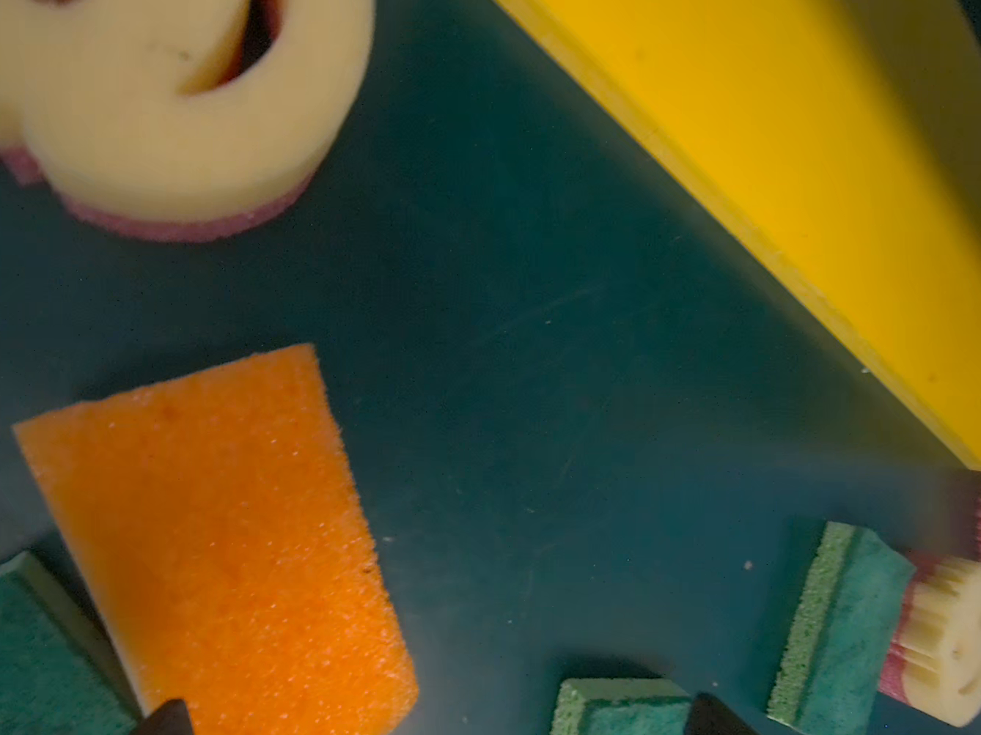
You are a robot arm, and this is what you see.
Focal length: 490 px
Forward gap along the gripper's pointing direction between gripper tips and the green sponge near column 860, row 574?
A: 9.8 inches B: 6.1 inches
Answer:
B
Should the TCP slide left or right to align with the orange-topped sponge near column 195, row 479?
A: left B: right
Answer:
A
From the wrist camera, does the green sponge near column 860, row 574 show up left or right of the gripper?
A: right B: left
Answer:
A
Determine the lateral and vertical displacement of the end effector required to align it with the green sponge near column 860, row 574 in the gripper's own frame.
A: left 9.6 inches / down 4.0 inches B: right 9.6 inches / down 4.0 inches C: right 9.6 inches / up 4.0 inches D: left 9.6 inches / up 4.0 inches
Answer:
B
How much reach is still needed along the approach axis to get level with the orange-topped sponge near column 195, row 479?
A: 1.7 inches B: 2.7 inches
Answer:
A
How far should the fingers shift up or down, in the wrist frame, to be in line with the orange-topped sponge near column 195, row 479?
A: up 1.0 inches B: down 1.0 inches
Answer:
A
